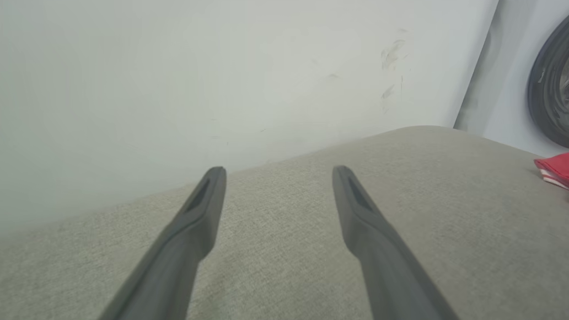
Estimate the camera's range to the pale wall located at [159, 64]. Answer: 347 mm
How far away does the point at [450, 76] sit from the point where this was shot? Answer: 820 mm
